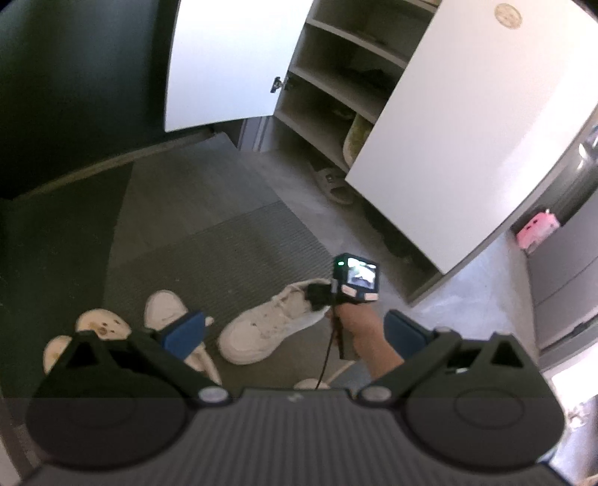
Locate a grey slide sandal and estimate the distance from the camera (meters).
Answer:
(332, 183), 0.961 meters

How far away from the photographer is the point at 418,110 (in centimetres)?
52.8

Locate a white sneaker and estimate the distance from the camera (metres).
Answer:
(274,323), 0.539 metres

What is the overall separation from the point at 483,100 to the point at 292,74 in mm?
606

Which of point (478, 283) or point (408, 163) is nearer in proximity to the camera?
point (408, 163)

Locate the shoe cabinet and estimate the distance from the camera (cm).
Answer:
[329, 78], 75.3 cm

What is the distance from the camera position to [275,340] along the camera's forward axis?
545 mm

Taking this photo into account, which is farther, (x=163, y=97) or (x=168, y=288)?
(x=163, y=97)

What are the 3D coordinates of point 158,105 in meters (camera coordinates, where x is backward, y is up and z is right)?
(-0.750, 0.482, -0.459)

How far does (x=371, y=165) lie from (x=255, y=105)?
1.393 feet

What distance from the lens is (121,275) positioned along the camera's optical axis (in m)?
0.573

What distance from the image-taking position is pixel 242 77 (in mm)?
679

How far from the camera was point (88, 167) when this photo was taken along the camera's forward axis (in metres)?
0.711

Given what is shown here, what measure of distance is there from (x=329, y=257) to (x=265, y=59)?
24.55 inches

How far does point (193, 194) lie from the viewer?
0.785 meters

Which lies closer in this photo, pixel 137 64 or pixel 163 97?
pixel 137 64

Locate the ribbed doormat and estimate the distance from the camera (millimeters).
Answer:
(224, 261), 690 millimeters

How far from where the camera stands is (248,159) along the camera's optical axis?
964 mm

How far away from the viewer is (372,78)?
2.669 feet

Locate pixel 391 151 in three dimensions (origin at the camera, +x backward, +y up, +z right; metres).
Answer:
(-0.625, 0.243, 0.235)

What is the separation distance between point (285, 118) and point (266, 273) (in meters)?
0.533
